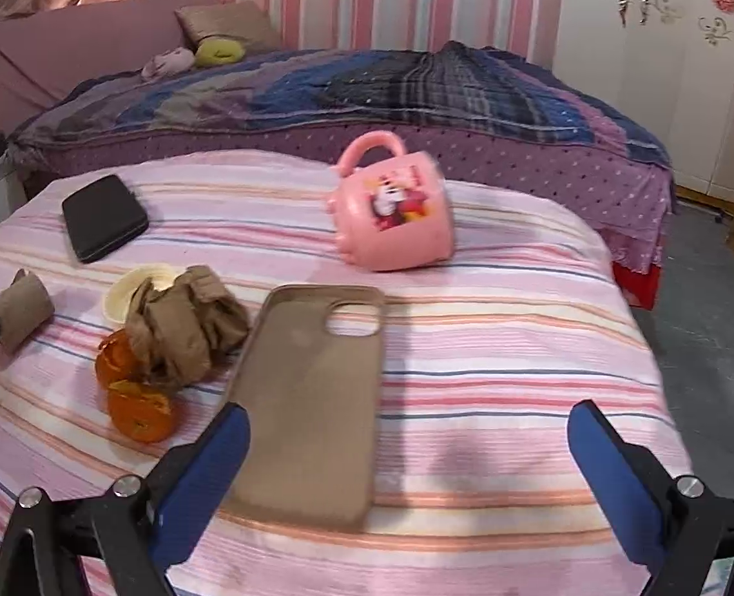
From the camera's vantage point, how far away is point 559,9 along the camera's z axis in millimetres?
1433

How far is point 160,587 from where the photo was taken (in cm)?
4.3

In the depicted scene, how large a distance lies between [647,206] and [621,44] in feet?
5.04

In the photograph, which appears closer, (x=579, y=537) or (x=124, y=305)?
(x=579, y=537)

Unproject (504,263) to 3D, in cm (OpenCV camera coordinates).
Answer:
(9.8, -2.5, 26.9)

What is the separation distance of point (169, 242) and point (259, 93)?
2.336 feet

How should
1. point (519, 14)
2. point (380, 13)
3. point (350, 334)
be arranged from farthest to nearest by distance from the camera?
1. point (380, 13)
2. point (519, 14)
3. point (350, 334)

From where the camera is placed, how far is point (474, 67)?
1247 millimetres

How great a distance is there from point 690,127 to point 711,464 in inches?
79.20

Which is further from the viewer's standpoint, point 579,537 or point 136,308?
point 136,308

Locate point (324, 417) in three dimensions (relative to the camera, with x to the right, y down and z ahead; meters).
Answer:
(-0.020, 0.055, 0.178)

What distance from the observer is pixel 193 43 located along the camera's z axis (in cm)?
189.8

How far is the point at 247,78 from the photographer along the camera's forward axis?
3.299 feet

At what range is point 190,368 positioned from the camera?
0.17 meters

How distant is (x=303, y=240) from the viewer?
299mm

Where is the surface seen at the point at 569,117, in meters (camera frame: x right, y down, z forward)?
(0.430, -0.391, 0.711)

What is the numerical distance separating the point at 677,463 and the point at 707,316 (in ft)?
4.19

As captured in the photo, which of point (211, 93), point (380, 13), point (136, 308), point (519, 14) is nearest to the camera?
point (136, 308)

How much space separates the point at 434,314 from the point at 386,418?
7.8cm

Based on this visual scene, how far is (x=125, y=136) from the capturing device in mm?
849

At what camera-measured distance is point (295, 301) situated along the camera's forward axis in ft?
0.80

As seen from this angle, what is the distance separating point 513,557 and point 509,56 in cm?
259.4
